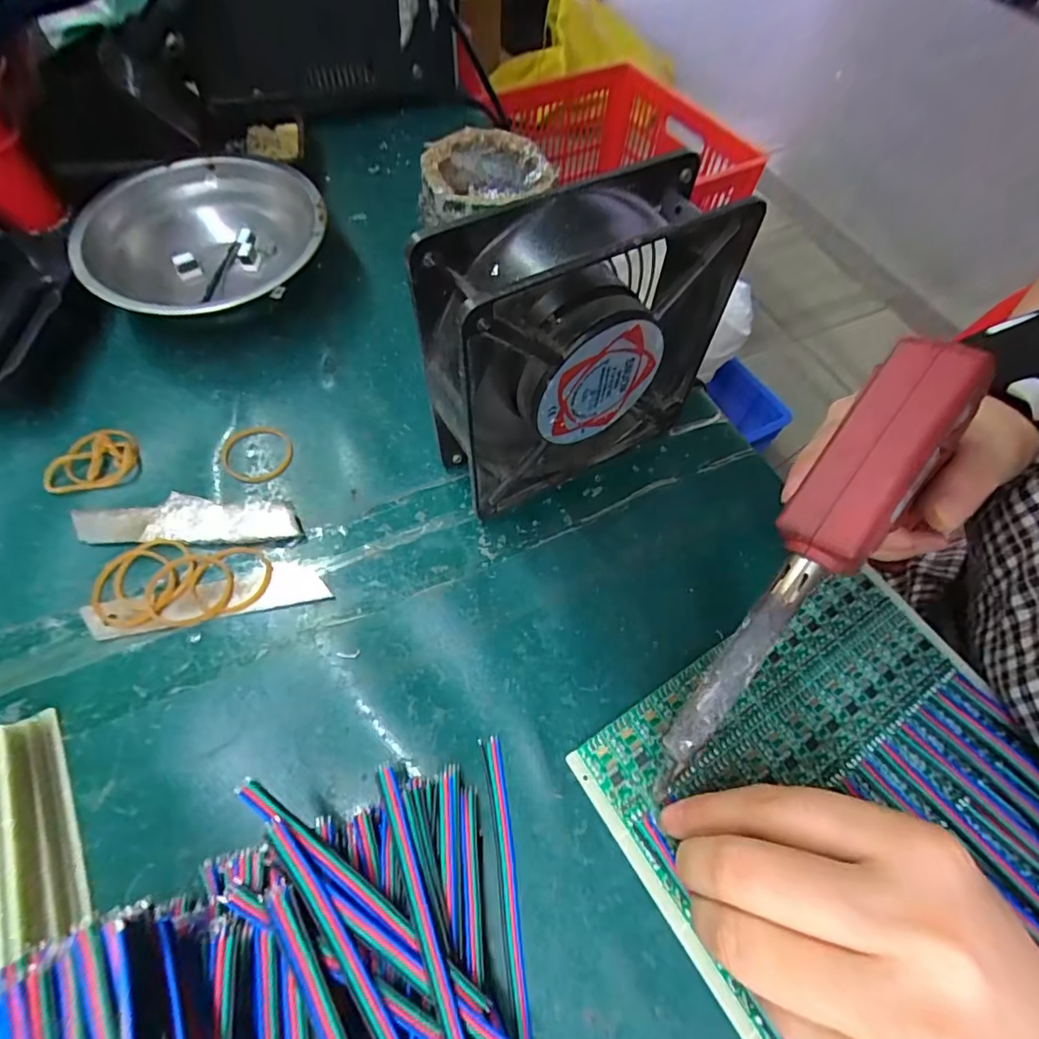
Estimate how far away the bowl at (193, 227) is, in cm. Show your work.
Endpoints: (69, 265), (327, 208)
Actual size ≈ 15.0 cm
Size in pixels = √((327 - 69)² + (265 - 208)²) = 264 px
Focal length ≈ 530 px
Depth = focal length · actual size / size in pixels = 530 · 15.0 / 264 = 30.1 cm
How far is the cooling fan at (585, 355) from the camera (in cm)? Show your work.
Endpoints: (416, 324), (765, 212)
Actual size ≈ 15.3 cm
Size in pixels = √((765 - 416)² + (324 - 212)²) = 367 px
Depth = focal length · actual size / size in pixels = 530 · 15.3 / 367 = 22.1 cm
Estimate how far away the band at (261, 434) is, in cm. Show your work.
Endpoints: (218, 454), (294, 454)
Actual size ≈ 3.8 cm
Size in pixels = 294 - 218 = 76 px
Depth = focal length · actual size / size in pixels = 530 · 3.8 / 76 = 26.5 cm
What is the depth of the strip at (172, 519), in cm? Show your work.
Endpoints: (71, 519), (298, 518)
Actual size ≈ 10.3 cm
Size in pixels = √((298 - 71)² + (519 - 518)²) = 227 px
Depth = focal length · actual size / size in pixels = 530 · 10.3 / 227 = 24.0 cm
